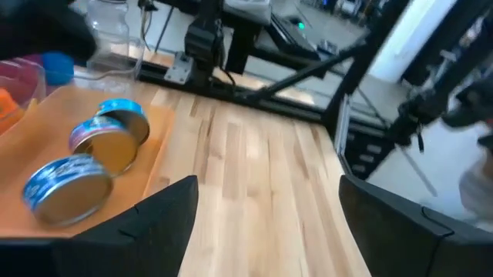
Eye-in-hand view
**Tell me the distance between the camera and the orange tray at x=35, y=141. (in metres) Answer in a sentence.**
Looking through the camera, the orange tray is about 0.361m away.

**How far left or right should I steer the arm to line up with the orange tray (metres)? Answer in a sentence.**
To line the gripper up with the orange tray, it needs to move 0.324m to the left.

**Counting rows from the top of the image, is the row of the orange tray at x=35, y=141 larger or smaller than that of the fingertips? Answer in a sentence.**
The row number is smaller for the orange tray at x=35, y=141.

